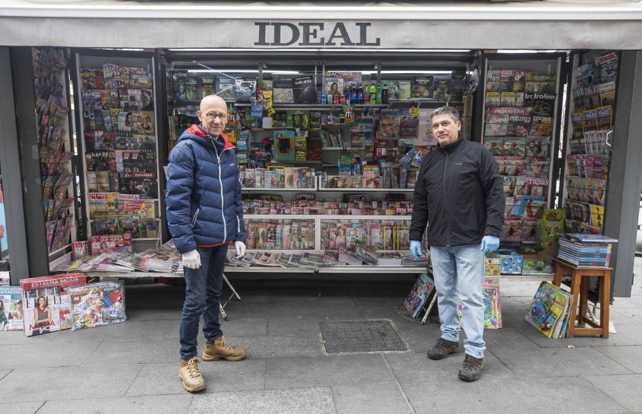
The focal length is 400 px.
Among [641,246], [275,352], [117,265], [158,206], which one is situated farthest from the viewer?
[641,246]

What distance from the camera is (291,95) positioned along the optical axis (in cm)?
503

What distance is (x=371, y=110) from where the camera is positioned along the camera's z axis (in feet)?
16.7

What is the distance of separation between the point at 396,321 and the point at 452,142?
6.24 ft

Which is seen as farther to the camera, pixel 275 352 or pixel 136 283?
pixel 136 283

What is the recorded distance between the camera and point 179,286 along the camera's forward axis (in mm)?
5031

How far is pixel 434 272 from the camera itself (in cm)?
325

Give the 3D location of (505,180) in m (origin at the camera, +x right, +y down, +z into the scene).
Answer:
(2.14, -0.31, 4.65)

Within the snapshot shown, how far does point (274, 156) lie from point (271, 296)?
1.77m

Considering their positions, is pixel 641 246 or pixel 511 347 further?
pixel 641 246

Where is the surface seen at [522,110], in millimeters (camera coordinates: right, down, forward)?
(2293, -1100, 4559)

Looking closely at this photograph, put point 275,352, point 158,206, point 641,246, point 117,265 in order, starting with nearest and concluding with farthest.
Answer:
point 275,352
point 117,265
point 158,206
point 641,246

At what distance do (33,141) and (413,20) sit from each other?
136 inches

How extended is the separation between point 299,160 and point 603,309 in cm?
359

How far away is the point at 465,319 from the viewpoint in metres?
3.02

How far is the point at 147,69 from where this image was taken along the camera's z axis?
188 inches

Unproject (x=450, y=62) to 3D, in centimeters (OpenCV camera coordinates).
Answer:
(160, -179, 494)

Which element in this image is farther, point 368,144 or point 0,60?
point 368,144

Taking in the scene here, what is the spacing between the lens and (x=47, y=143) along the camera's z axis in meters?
3.95

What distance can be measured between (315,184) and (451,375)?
2639 millimetres

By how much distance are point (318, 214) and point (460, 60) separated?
8.39ft

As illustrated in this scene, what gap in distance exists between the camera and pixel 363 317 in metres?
4.10

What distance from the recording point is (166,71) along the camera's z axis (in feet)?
16.1
